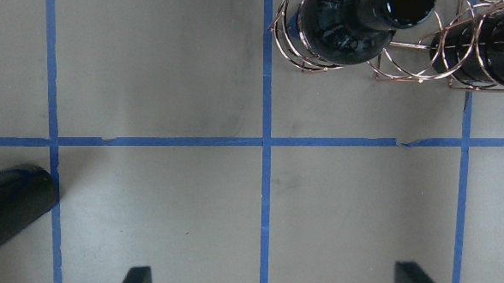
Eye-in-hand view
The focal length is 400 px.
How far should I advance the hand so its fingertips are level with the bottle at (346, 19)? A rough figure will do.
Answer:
12 cm.
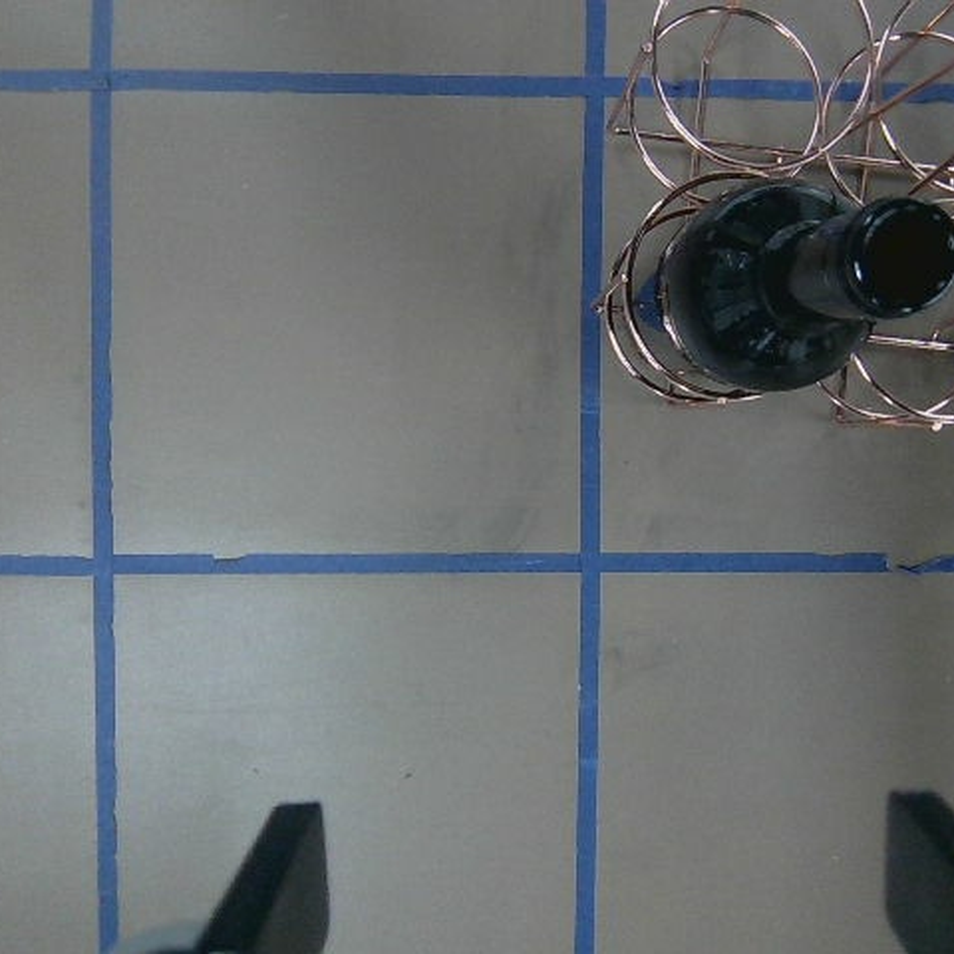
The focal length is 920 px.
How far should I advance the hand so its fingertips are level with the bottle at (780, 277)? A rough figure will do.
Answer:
12 cm.
